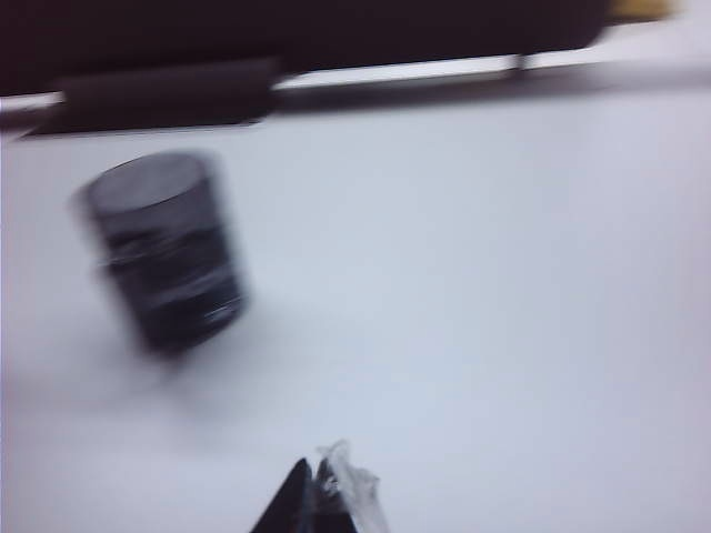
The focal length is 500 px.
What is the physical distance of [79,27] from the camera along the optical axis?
729mm

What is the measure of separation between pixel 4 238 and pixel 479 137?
0.460 m

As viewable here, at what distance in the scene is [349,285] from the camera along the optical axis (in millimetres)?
341

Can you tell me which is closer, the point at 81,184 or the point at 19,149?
the point at 81,184

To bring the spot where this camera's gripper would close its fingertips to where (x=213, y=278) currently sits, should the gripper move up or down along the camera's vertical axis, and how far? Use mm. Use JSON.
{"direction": "up", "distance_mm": 29}

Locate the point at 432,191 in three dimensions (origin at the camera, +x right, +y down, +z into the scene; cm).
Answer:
(6.1, -6.3, 43.1)

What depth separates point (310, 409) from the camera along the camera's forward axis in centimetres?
26.1

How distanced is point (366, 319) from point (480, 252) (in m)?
0.099

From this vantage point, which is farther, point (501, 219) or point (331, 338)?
point (501, 219)

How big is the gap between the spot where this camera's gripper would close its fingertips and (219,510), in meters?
0.156

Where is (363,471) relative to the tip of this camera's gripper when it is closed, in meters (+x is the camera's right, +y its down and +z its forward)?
(0.010, 0.056, 0.134)

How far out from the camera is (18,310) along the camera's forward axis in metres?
0.369

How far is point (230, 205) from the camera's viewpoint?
0.459m

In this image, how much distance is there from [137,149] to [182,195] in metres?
0.393

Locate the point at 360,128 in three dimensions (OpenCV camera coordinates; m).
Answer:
(-0.002, -0.154, 0.570)

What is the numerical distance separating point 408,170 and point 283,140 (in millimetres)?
173

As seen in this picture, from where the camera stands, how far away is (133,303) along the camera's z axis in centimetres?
29.5

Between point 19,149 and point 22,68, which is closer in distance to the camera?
point 19,149

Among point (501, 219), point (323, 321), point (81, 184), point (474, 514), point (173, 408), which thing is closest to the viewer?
point (474, 514)

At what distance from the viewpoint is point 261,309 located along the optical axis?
1.094 ft

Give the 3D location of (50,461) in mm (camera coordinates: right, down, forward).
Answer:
(-158, 100, 257)

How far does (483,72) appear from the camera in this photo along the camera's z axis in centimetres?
66.5

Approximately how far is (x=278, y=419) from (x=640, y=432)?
0.171 meters

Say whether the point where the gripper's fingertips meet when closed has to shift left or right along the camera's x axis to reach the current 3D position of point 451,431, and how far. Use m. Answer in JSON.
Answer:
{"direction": "right", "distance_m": 0.051}

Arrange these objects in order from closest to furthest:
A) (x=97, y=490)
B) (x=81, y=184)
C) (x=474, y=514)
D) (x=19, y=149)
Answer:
1. (x=474, y=514)
2. (x=97, y=490)
3. (x=81, y=184)
4. (x=19, y=149)

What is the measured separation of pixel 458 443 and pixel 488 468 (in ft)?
0.057

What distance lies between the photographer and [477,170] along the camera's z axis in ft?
1.478
